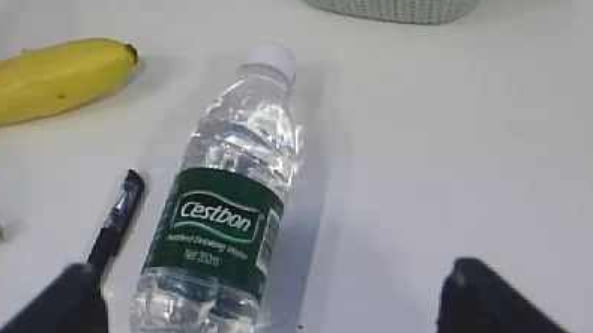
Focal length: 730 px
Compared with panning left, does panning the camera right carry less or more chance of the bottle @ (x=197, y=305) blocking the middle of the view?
Less
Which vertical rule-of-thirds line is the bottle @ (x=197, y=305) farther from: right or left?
Right
